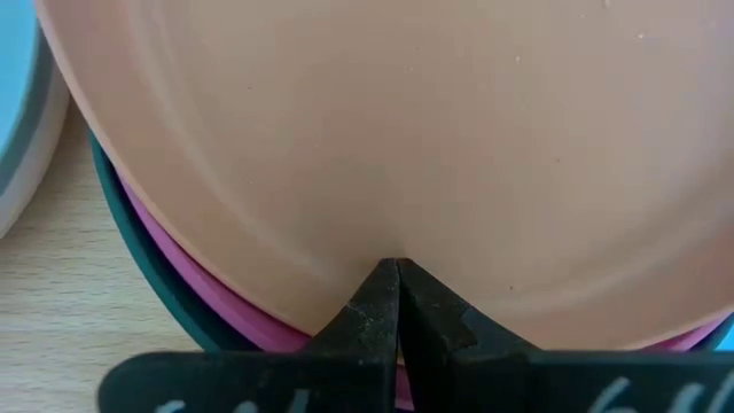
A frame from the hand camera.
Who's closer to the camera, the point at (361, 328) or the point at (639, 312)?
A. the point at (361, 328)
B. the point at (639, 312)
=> A
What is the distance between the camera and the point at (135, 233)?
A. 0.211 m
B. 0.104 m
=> B
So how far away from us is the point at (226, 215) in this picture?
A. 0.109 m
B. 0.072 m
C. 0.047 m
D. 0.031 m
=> A
